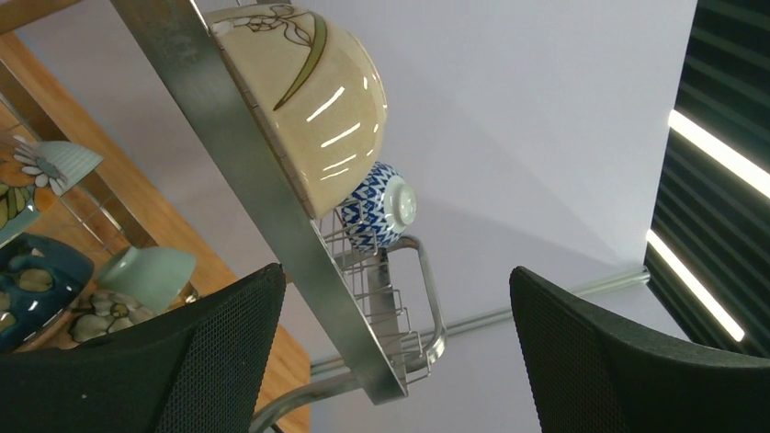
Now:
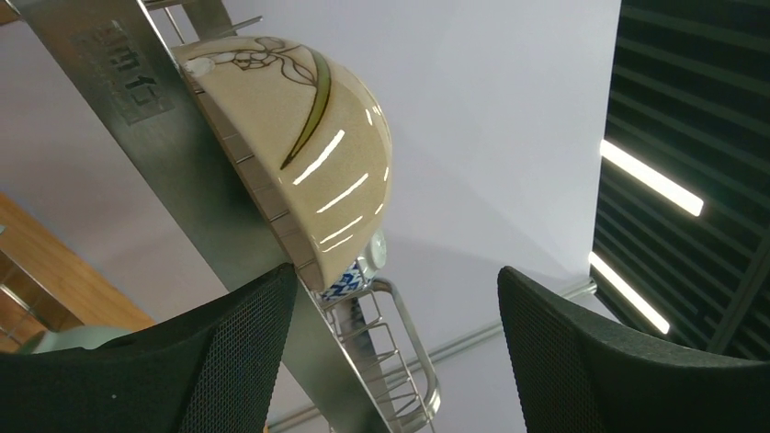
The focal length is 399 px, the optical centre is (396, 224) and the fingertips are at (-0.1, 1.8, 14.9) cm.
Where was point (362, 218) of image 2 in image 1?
[355, 157]
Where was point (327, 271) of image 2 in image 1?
[314, 200]
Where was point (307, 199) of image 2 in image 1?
[295, 135]
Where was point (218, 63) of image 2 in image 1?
[236, 26]
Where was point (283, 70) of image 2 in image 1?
[285, 32]
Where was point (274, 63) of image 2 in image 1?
[279, 27]
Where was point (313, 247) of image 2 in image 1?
[302, 176]
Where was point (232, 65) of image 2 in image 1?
[246, 28]
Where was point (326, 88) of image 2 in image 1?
[320, 49]
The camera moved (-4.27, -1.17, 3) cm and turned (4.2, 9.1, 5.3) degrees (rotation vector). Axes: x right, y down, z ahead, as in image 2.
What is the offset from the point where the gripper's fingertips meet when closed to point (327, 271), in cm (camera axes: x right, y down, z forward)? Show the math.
In image 1: (314, 200)
Lens distortion: small
Without the rotation = (314, 200) rotated by (-4.2, -9.1, -5.3) degrees = (245, 240)
Parallax in x = 245 - 327 = -82 px
Pixels from centre = 245 - 396 = -151 px
Depth = (focal length * move right - pixels from centre * move ahead) / parallax = (399 * (-4.27) - (-151) * 3) / (-82) = (-1703.73 - (-453)) / (-82) = -1250.73 / (-82) = 15.3 cm
Right of the camera = (x - centre x) * depth / focal length = (327 - 396) * 15.3 / 399 = -2.6 cm
Down from the camera = (y - centre y) * depth / focal length = (271 - 224) * 15.3 / 399 = 1.8 cm
From the fingertips = (right, down, depth) - fingertips = (-2.6, 1.8, 15.3) - (-0.1, 1.8, 14.9) = (-2.5, 0.0, 0.4) cm
Would the fingertips close on that exact spot? maybe
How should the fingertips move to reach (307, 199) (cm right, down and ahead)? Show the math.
In image 1: (295, 135)
Lens distortion: small
Without the rotation = (295, 135) rotated by (-4.2, -9.1, -5.3) degrees = (219, 174)
Parallax in x = 219 - 307 = -88 px
Pixels from centre = 219 - 396 = -177 px
Depth = (focal length * move right - pixels from centre * move ahead) / parallax = (399 * (-4.27) - (-177) * 3) / (-88) = (-1703.73 - (-531)) / (-88) = -1172.73 / (-88) = 13.3 cm
Right of the camera = (x - centre x) * depth / focal length = (307 - 396) * 13.3 / 399 = -3.0 cm
Down from the camera = (y - centre y) * depth / focal length = (199 - 224) * 13.3 / 399 = -0.8 cm
From the fingertips = (right, down, depth) - fingertips = (-3.0, -0.8, 13.3) - (-0.1, 1.8, 14.9) = (-2.9, -2.6, -1.6) cm
Would the fingertips close on that exact spot? no
